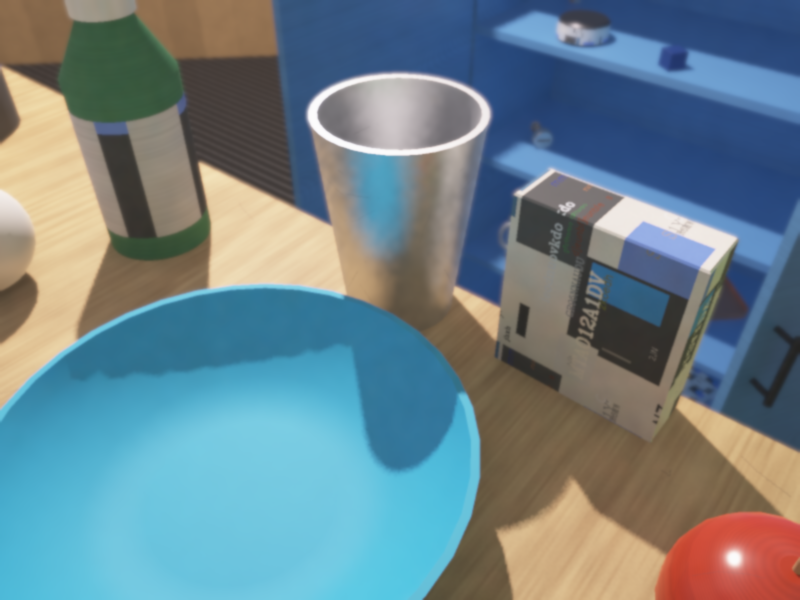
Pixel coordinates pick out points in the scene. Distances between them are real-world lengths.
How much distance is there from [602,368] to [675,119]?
50.27 inches

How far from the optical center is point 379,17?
1.05m

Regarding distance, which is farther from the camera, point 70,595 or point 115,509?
point 115,509

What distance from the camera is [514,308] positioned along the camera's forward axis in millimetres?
301

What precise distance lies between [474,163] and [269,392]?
130 millimetres

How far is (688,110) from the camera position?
1381 millimetres

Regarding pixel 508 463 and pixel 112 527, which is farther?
pixel 508 463

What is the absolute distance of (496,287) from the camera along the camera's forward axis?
1783mm

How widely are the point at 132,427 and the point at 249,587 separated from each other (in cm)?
8.7

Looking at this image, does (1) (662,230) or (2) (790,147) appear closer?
(1) (662,230)

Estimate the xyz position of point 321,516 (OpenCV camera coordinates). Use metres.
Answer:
(-0.029, 0.080, 0.259)

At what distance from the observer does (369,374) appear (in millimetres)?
296

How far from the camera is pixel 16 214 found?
346 mm

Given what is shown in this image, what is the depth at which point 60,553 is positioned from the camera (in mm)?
238

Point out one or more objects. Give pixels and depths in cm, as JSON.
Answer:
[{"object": "bowl", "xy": [238, 455], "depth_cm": 28.0}, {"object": "bottle", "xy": [133, 131], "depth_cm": 33.7}]

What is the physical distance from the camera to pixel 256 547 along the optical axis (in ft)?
0.82

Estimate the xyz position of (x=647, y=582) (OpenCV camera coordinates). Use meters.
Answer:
(0.086, 0.098, 0.243)

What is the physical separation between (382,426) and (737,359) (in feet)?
2.09
